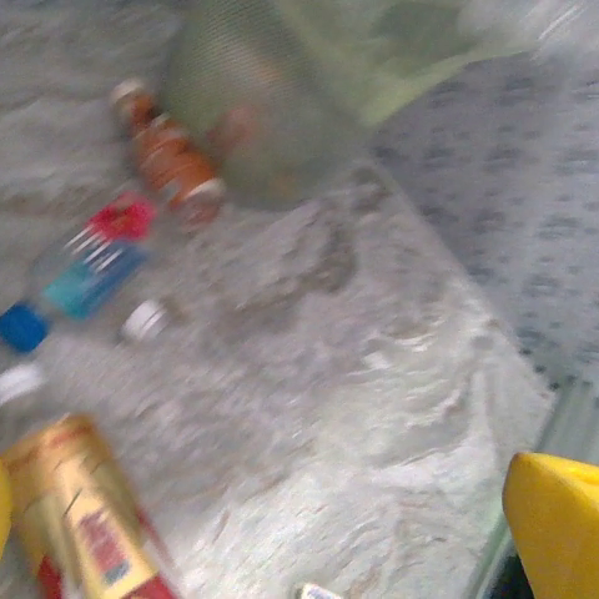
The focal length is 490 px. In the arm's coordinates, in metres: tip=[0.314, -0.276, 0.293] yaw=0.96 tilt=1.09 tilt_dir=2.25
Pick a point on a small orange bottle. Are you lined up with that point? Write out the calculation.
Small orange bottle: pixel (170, 156)
Going straight down, the gripper lands at: (68, 563)
Error right in the image ≈ 0.024 m
Error up in the image ≈ 0.312 m
Image right, in the arm's axes = (cos(yaw), sin(yaw)) = (cos(0.96), sin(0.96)) = (0.574, 0.819)
Image up, in the arm's axes = (-sin(yaw), cos(yaw)) = (-0.819, 0.574)
Move = error right × image right + error up × image up = 0.024 × (0.574, 0.819) + 0.312 × (-0.819, 0.574) = (-0.242, 0.199) m
Goal = tip + move = (0.314, -0.276) + (-0.242, 0.199) = (0.072, -0.077) m
Distance to move = √((-0.242)² + 0.199²) = 0.313 m
Lined up (within 0.02 m)? 0.313 ≥ 0.02, so no
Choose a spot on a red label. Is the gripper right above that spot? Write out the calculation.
Red label: pixel (86, 524)
Going straight down, the gripper lands at: (68, 563)
Error right in the image ≈ 0.006 m
Error up in the image ≈ 0.019 m
Image right, in the arm's axes = (cos(yaw), sin(yaw)) = (cos(0.96), sin(0.96)) = (0.574, 0.819)
Image up, in the arm's axes = (-sin(yaw), cos(yaw)) = (-0.819, 0.574)
Move = error right × image right + error up × image up = 0.006 × (0.574, 0.819) + 0.019 × (-0.819, 0.574) = (-0.012, 0.016) m
Goal = tip + move = (0.314, -0.276) + (-0.012, 0.016) = (0.302, -0.260) m
Distance to move = √((-0.012)² + 0.016²) = 0.02000 m
Lined up (within 0.02 m)? 0.02000 ≥ 0.02, so no
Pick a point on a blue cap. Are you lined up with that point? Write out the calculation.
Blue cap: pixel (23, 327)
Going straight down, the gripper lands at: (68, 563)
Error right in the image ≈ -0.051 m
Error up in the image ≈ 0.134 m
Image right, in the arm's axes = (cos(yaw), sin(yaw)) = (cos(0.96), sin(0.96)) = (0.574, 0.819)
Image up, in the arm's axes = (-sin(yaw), cos(yaw)) = (-0.819, 0.574)
Move = error right × image right + error up × image up = -0.051 × (0.574, 0.819) + 0.134 × (-0.819, 0.574) = (-0.139, 0.035) m
Goal = tip + move = (0.314, -0.276) + (-0.139, 0.035) = (0.175, -0.241) m
Distance to move = √((-0.139)² + 0.035²) = 0.143 m
Lined up (within 0.02 m)? 0.143 ≥ 0.02, so no
